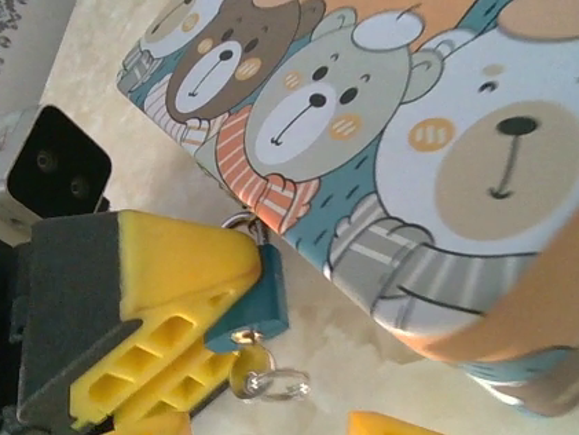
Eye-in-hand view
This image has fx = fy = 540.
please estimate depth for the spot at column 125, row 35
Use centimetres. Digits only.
47.1
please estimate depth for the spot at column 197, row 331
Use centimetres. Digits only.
14.4
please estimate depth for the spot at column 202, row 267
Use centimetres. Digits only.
14.0
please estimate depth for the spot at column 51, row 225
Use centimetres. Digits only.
15.6
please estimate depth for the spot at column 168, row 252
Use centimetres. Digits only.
14.0
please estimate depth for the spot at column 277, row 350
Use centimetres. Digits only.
22.6
